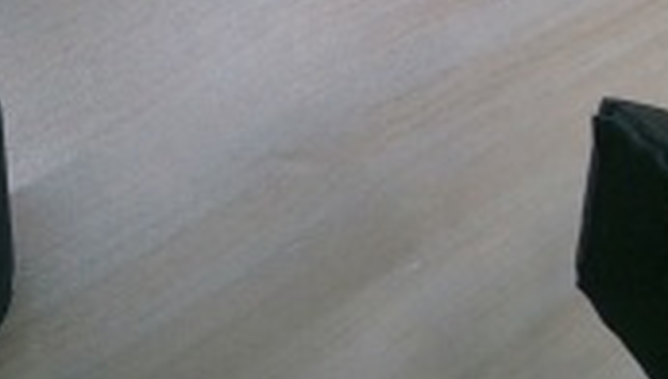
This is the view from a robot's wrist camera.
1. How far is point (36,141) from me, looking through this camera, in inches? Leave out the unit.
4.5
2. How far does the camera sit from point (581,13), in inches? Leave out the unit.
5.8
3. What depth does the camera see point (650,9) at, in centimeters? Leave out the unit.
15.2
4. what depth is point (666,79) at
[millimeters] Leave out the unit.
150
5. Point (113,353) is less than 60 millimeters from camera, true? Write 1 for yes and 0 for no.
0
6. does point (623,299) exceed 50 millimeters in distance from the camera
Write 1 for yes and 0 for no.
1
